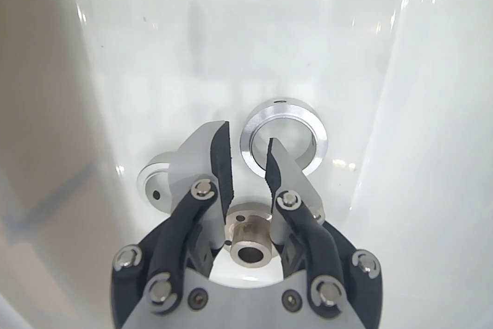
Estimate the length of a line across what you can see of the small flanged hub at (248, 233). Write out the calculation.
Real size ≈ 4.8 cm
Edges: (244, 202), (253, 268)
Size in pixels = √((253 − 244)² + (268 − 202)²) = 67 px
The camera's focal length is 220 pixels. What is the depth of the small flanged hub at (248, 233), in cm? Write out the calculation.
Distance from the camera = focal length × real size ÷ size in pixels = 220 × 4.8 ÷ 67 = 15.8 cm
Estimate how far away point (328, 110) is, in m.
0.128
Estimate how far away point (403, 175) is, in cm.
14.1
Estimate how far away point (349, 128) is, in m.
0.131
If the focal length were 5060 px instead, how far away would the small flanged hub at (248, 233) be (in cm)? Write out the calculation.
Distance from the camera = focal length × real size ÷ size in pixels = 5060 × 4.8 ÷ 67 = 362.5 cm
